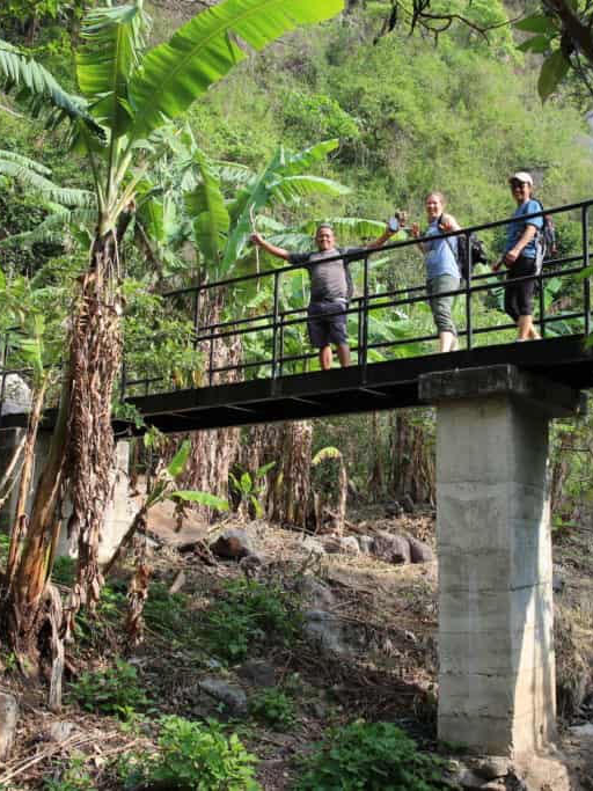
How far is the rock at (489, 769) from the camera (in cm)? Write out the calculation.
Opposite edges: (471, 767), (512, 767)
Actual size ≈ 31.1 cm
Size in pixels = 512 − 471 = 41 px
Focal length ≈ 1030 px
Distance from the camera = focal length × actual size ÷ size in pixels = 1030 × 31.1 ÷ 41 = 781.3 cm
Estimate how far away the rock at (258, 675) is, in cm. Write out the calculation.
Opposite edges: (236, 673), (276, 673)
Actual size ≈ 37.5 cm
Size in pixels = 276 − 236 = 40 px
Distance from the camera = focal length × actual size ÷ size in pixels = 1030 × 37.5 ÷ 40 = 965.6 cm
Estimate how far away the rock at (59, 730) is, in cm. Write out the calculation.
Opposite edges: (45, 733), (78, 729)
Actual size ≈ 24.6 cm
Size in pixels = √((78 − 45)² + (733 − 729)²) = 33 px
Distance from the camera = focal length × actual size ÷ size in pixels = 1030 × 24.6 ÷ 33 = 767.8 cm
